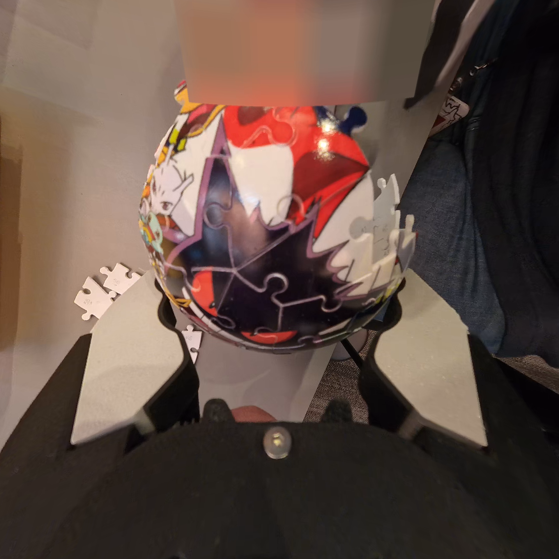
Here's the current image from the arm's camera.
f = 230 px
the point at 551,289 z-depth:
192 mm.
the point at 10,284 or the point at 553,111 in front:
The point at 553,111.
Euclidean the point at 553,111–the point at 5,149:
373 mm.
